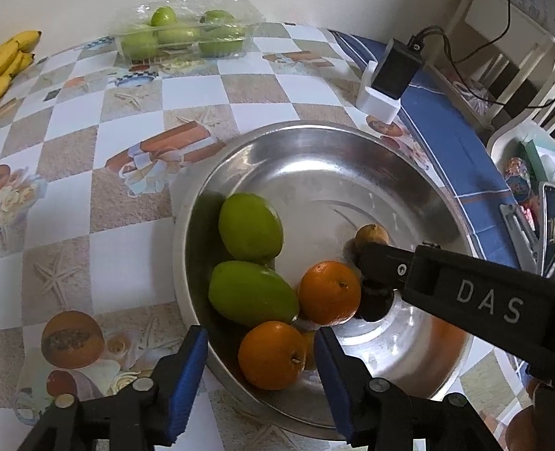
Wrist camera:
Q1. How far back from the lens is the round orange at (x=272, y=355)? [mm]
A1. 123 mm

Q2. Relative to the camera, is the spot at (x=116, y=212) farther off than the round steel bowl at (x=342, y=141)? Yes or no?
A2. No

Q3. in the picture how much farther away the spot at (x=234, y=51) is than the spot at (x=277, y=152)
[mm]
A3. 85 mm

Q4. how far away is the spot at (x=180, y=90) from the camera in this shot
[mm]
A4. 259 mm

Q5. Quick one: depth of the spot at (x=172, y=117)? [mm]
A5. 237 mm

Q6. How much more depth does the spot at (x=279, y=111) have than the spot at (x=383, y=249)? [mm]
A6. 131 mm

